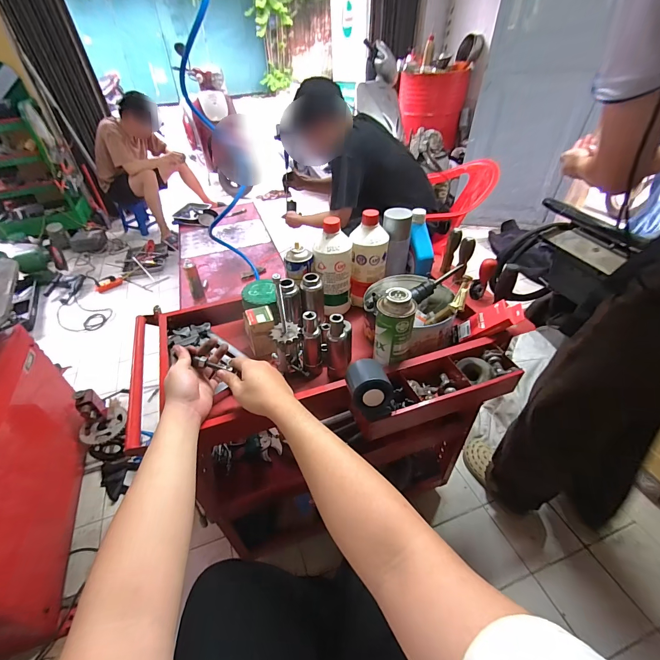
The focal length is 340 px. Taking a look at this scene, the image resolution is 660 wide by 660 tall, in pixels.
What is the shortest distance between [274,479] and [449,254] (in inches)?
27.69

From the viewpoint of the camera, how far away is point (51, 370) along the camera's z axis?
123.2cm

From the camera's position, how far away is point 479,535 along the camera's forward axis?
109.5 cm

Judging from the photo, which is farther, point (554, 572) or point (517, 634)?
point (554, 572)

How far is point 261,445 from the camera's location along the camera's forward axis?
863mm

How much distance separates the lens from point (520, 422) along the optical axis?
2.861ft

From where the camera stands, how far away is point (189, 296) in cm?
180.4

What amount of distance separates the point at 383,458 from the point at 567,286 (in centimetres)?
103.7

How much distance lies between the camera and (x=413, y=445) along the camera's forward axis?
3.005ft

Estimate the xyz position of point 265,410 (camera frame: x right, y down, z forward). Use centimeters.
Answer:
(-10.0, 12.3, 49.9)

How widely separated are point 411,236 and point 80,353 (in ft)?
6.107

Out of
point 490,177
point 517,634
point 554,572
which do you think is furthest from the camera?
point 490,177

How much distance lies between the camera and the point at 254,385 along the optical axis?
0.513 metres

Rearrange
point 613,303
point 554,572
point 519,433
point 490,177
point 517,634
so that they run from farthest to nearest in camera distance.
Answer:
point 490,177
point 554,572
point 519,433
point 613,303
point 517,634

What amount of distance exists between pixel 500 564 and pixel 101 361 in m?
1.969

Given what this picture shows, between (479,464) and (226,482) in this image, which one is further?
(479,464)

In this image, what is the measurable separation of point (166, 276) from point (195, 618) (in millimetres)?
2272

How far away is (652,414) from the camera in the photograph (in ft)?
2.353

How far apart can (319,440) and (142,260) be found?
2.633 meters

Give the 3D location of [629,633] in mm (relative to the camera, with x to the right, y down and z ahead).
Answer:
(769, 785, 883)

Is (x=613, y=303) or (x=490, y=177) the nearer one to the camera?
(x=613, y=303)

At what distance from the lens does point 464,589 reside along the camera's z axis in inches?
10.74

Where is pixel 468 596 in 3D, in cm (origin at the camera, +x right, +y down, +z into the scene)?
(10.9, 21.3, 26.7)
